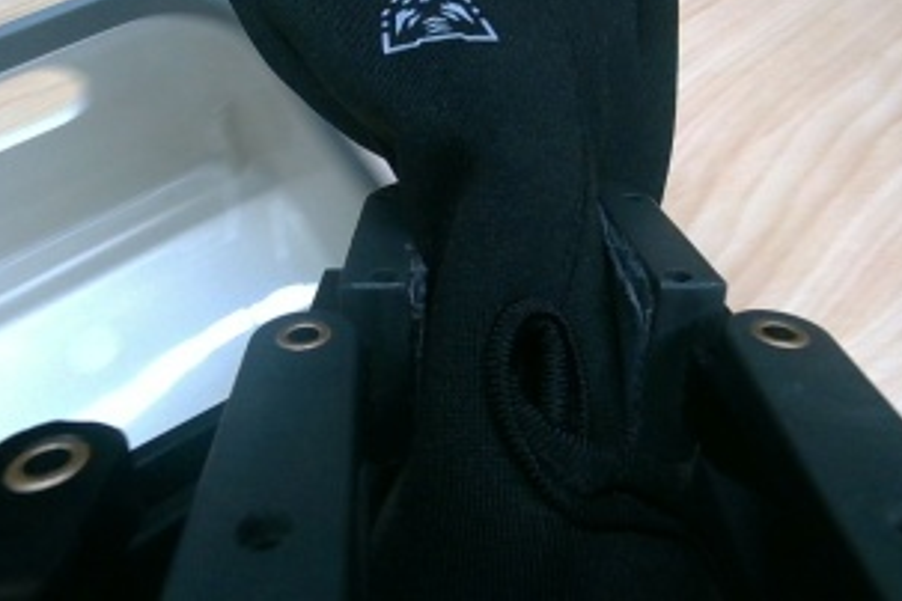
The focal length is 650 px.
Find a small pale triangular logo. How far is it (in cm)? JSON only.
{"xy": [430, 13], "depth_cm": 10.4}
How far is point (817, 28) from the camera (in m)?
0.336
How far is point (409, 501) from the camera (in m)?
0.080
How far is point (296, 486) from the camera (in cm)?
5.5
